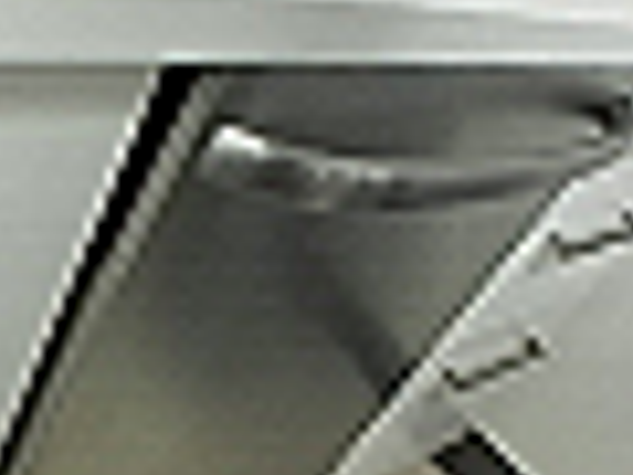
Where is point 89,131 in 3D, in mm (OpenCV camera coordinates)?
(-114, -53, 473)

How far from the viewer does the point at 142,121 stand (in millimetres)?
498

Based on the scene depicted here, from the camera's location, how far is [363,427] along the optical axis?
3.947 feet

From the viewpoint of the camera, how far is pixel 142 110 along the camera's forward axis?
1.602ft

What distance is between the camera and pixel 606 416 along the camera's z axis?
1.52 metres

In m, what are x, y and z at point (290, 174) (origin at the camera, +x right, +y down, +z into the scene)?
(-0.016, -0.035, 0.538)

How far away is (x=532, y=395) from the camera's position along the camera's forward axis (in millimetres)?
1587

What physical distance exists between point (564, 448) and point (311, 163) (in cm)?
115.7

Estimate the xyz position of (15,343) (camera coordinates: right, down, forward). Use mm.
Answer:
(-180, 63, 551)

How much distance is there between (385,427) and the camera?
1267 millimetres

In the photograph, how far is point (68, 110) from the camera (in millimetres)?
454

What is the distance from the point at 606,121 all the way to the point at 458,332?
1.108ft

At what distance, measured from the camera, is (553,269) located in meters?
1.26

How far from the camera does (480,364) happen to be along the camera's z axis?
4.424 ft
